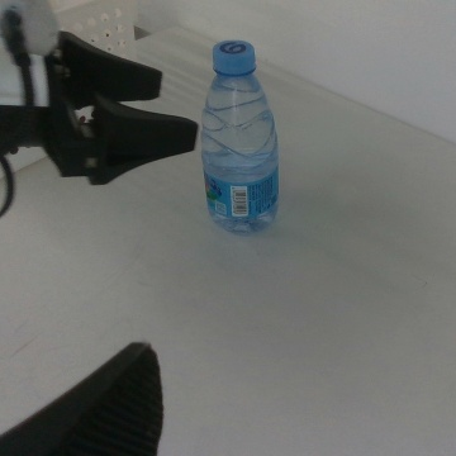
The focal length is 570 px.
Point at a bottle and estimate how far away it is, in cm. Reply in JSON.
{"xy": [237, 141], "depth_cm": 45.6}
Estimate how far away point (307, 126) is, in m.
0.67
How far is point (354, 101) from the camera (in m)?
0.71
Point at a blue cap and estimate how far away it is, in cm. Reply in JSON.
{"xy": [234, 55], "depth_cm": 41.6}
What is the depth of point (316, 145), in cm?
64.1
